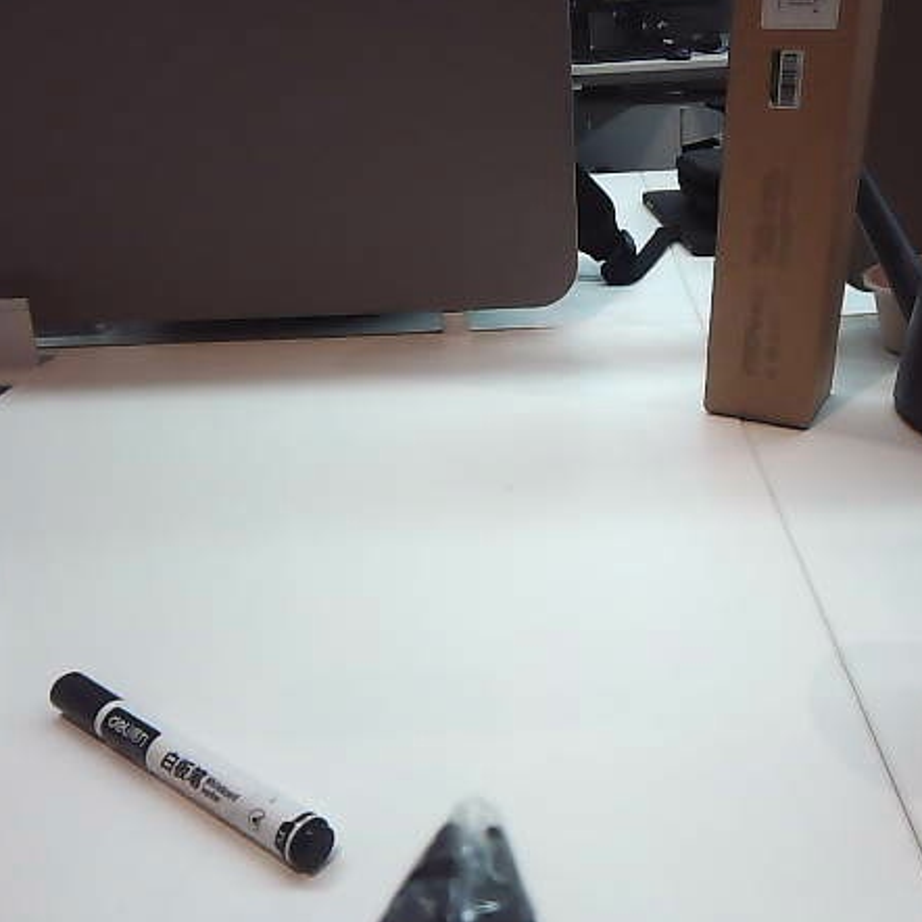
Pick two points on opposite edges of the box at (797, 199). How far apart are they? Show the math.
Physical span: about 7.1 cm
Edges: (723, 194), (854, 204)
Span in pixels = sqrt((854 - 723)^2 + (204 - 194)^2) = 131 px
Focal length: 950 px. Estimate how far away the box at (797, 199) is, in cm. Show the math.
Distance = focal length * physical span / span in pixels = 950 * 7.1 / 131 = 51.5 cm
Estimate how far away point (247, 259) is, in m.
0.718
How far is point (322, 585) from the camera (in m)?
0.431
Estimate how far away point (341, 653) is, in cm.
38.3
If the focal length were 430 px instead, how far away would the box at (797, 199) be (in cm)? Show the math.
Distance = focal length * physical span / span in pixels = 430 * 7.1 / 131 = 23.3 cm
